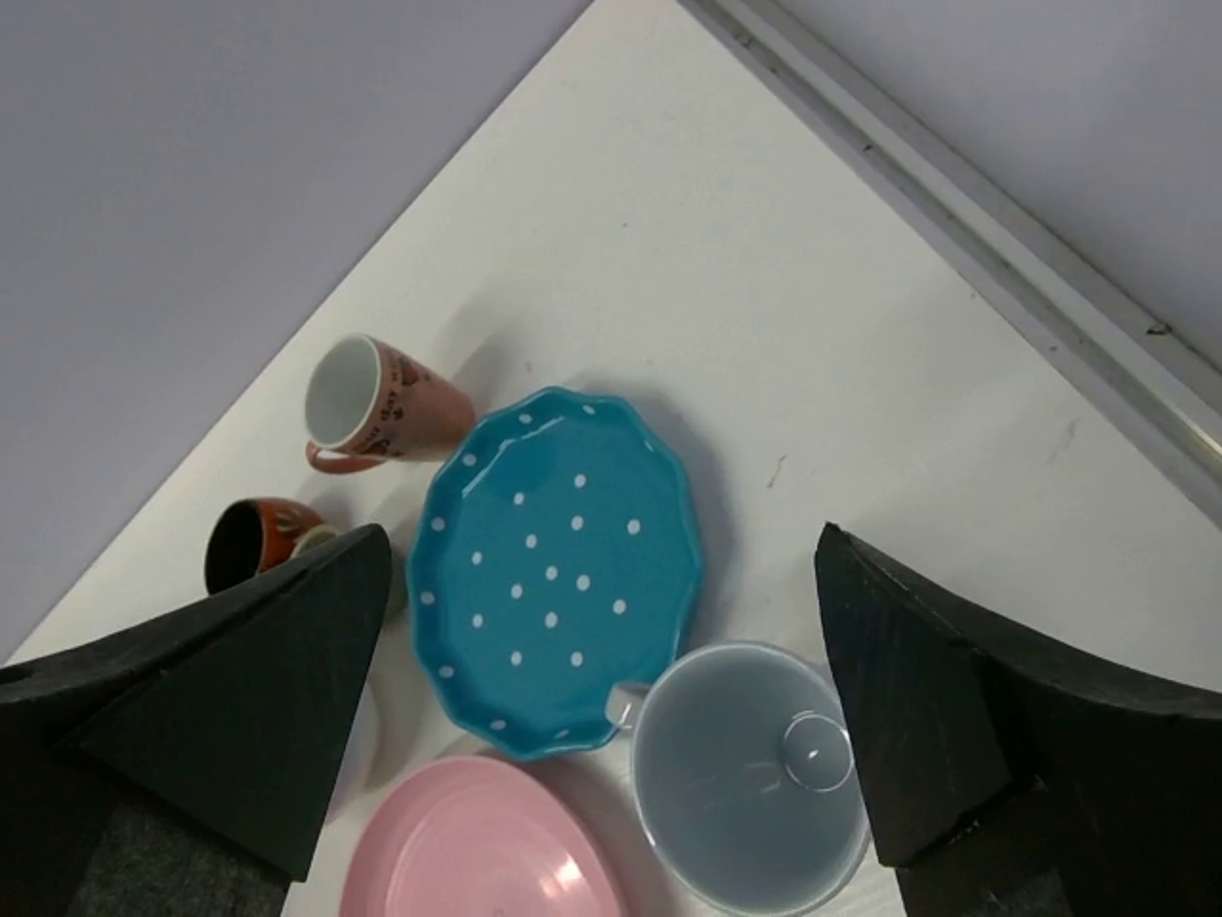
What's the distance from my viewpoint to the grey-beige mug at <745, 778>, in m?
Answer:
Estimated at 0.288 m.
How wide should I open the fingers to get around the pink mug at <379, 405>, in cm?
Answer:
The pink mug at <379, 405>: about 6.5 cm.
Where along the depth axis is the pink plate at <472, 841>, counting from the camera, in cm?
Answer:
About 40.2 cm from the camera.
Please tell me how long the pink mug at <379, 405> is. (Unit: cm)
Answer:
I make the pink mug at <379, 405> about 9.6 cm.
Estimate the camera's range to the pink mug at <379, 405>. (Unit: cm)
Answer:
Somewhere near 40.8 cm.
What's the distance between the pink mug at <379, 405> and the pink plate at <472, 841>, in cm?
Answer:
24.1 cm
